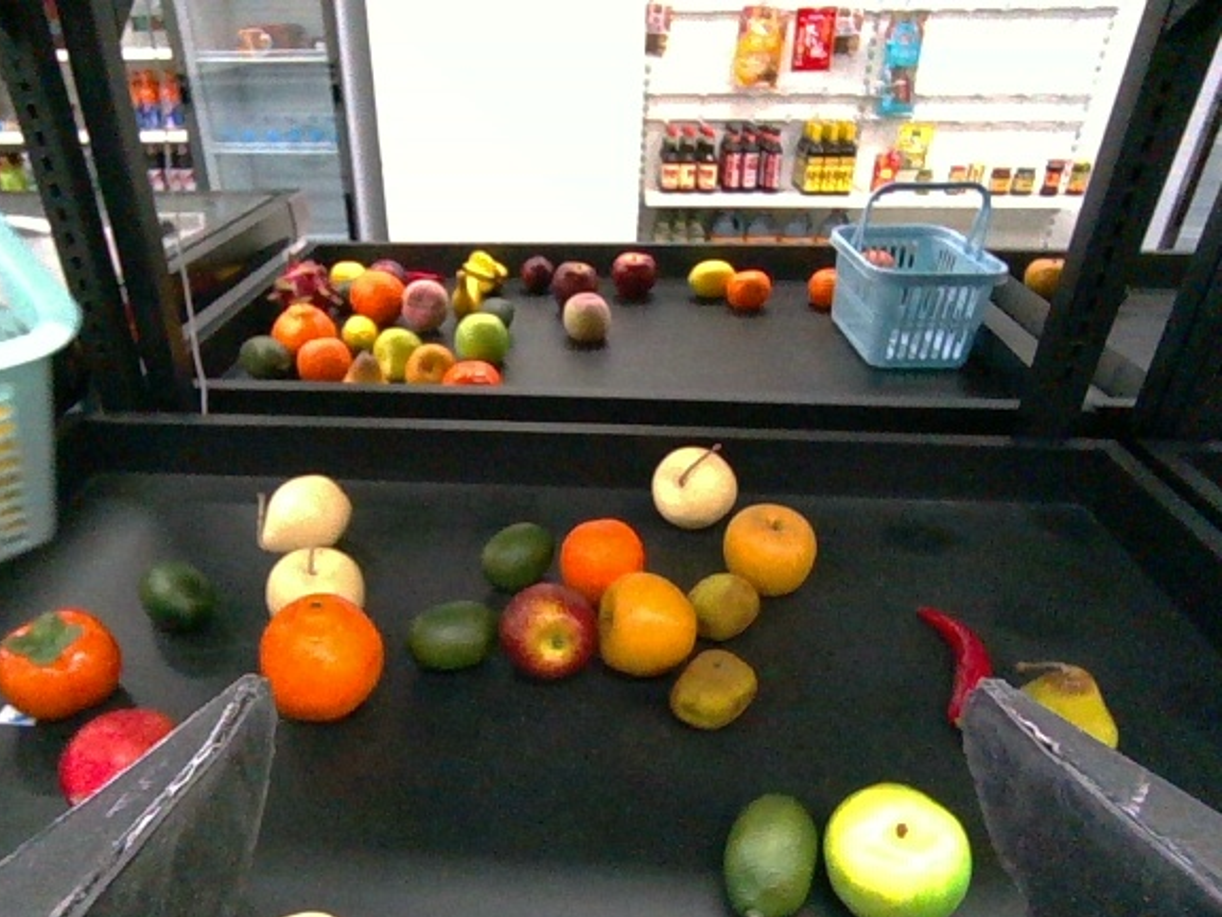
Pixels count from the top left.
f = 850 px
gripper aperture needed for the yellow-orange fruit? No need to be exact. Spell it out. -> eight centimetres
Given the yellow-orange fruit and the green mango, return the one farther from the camera. -> the yellow-orange fruit
Which one is closer to the lens, the red chili or the small blue basket, in this image? -> the red chili
